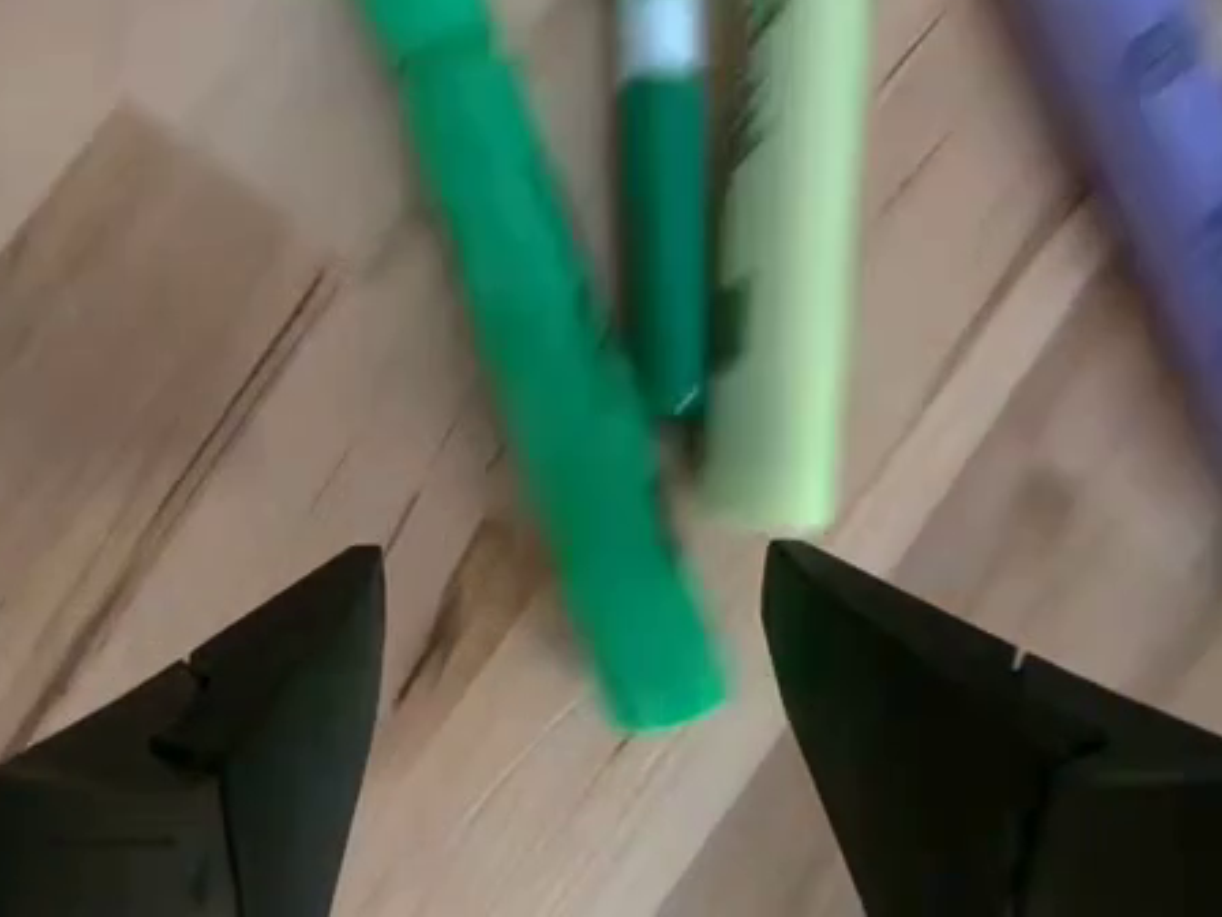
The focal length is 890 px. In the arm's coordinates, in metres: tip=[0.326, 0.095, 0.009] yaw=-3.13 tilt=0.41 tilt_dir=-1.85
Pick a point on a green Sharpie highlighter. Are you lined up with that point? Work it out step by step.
Green Sharpie highlighter: pixel (555, 361)
Spot straight below the gripper: (567, 565)
Error right in the image ≈ -0.002 m
Error up in the image ≈ 0.028 m
Image right, in the arm's axes = (cos(yaw), sin(yaw)) = (cos(-3.13), sin(-3.13)) = (-1.000, -0.012)
Image up, in the arm's axes = (-sin(yaw), cos(yaw)) = (0.012, -1.000)
Move = error right × image right + error up × image up = -0.002 × (-1.000, -0.012) + 0.028 × (0.012, -1.000) = (0.002, -0.028) m
New position = tip + move = (0.326, 0.095) + (0.002, -0.028) = (0.328, 0.067) m
Distance to move = √(0.002² + (-0.028)²) = 0.028 m
Lined up (within 0.02 m)? 0.028 ≥ 0.02, so no
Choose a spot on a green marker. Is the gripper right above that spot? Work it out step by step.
Green marker: pixel (664, 88)
Spot straight below the gripper: (567, 565)
Error right in the image ≈ 0.014 m
Error up in the image ≈ 0.066 m
Image right, in the arm's axes = (cos(yaw), sin(yaw)) = (cos(-3.13), sin(-3.13)) = (-1.000, -0.012)
Image up, in the arm's axes = (-sin(yaw), cos(yaw)) = (0.012, -1.000)
Move = error right × image right + error up × image up = 0.014 × (-1.000, -0.012) + 0.066 × (0.012, -1.000) = (-0.013, -0.066) m
New position = tip + move = (0.326, 0.095) + (-0.013, -0.066) = (0.313, 0.029) m
Distance to move = √((-0.013)² + (-0.066)²) = 0.067 m
Lined up (within 0.02 m)? 0.067 ≥ 0.02, so no
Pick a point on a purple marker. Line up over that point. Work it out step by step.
Purple marker: pixel (1149, 99)
Spot straight below the gripper: (567, 565)
Error right in the image ≈ 0.086 m
Error up in the image ≈ 0.067 m
Image right, in the arm's axes = (cos(yaw), sin(yaw)) = (cos(-3.13), sin(-3.13)) = (-1.000, -0.012)
Image up, in the arm's axes = (-sin(yaw), cos(yaw)) = (0.012, -1.000)
Move = error right × image right + error up × image up = 0.086 × (-1.000, -0.012) + 0.067 × (0.012, -1.000) = (-0.085, -0.068) m
New position = tip + move = (0.326, 0.095) + (-0.085, -0.068) = (0.241, 0.027) m
Distance to move = √((-0.085)² + (-0.068)²) = 0.109 m
Lined up already (within 0.02 m)? 0.109 ≥ 0.02, so no
